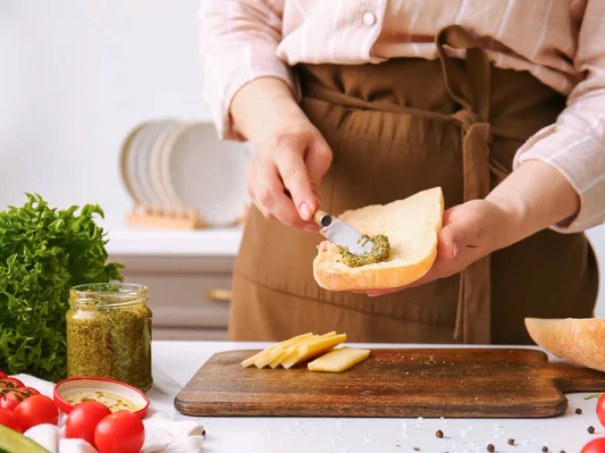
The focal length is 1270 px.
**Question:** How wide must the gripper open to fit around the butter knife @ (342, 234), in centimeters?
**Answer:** 2.4 centimeters.

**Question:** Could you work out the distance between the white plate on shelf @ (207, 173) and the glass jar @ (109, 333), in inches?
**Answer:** 49.2 inches.

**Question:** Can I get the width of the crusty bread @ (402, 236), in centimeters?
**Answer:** 8.8 centimeters.

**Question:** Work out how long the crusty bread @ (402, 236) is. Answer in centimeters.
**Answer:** 14.6 centimeters.

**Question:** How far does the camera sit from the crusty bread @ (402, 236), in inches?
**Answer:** 50.8 inches.

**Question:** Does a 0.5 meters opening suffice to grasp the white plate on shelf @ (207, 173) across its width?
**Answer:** Yes.

